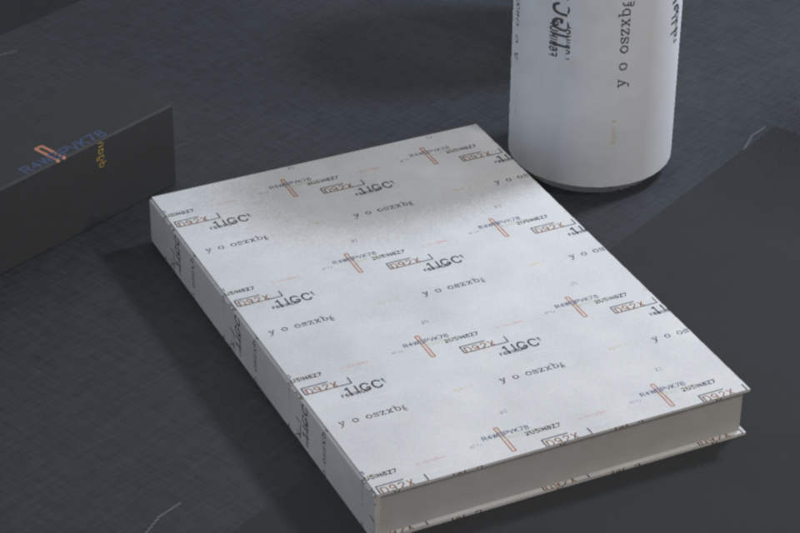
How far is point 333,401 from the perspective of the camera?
0.808 m

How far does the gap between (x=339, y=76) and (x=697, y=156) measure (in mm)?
165

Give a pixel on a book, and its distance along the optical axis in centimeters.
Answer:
(441, 328), 84.6 centimeters

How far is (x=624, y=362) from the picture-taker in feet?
2.720

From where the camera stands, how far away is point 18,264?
916 mm

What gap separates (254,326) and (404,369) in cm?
5.9

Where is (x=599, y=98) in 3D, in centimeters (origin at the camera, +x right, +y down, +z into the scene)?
(7.8, -6.6, 93.7)

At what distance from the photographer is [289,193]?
0.925m

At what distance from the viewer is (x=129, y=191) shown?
950mm

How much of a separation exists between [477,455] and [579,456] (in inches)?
1.51

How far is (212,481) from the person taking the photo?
31.62 inches

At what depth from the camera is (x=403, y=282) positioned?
0.871 m

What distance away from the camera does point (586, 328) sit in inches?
33.34

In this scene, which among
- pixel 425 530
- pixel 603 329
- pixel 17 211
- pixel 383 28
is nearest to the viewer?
pixel 425 530

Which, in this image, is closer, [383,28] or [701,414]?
[701,414]

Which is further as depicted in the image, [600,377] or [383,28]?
[383,28]

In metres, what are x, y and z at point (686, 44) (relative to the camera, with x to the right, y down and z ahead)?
(0.129, -0.100, 1.079)
